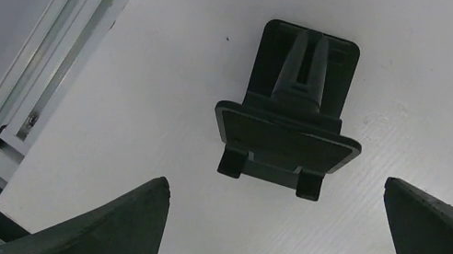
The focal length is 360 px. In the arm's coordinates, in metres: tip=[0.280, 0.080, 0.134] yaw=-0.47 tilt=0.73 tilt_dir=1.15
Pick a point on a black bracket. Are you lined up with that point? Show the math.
Black bracket: at (283, 140)
Spot straight below the gripper: (280, 162)
Error right in the image: about 0.002 m
Error up in the image: about 0.016 m
Image right, in the arm's axes = (cos(yaw), sin(yaw)) = (cos(-0.47), sin(-0.47)) = (0.892, -0.453)
Image up, in the arm's axes = (-sin(yaw), cos(yaw)) = (0.453, 0.892)
Move = error right * image right + error up * image up = 0.002 * (0.892, -0.453) + 0.016 * (0.453, 0.892) = (0.009, 0.013) m
Target = tip + move = (0.280, 0.080) + (0.009, 0.013) = (0.289, 0.093) m
Length of the move = sqrt(0.009^2 + 0.013^2) = 0.016 m
Lined up (within 0.02 m)? 0.016 < 0.02, so yes
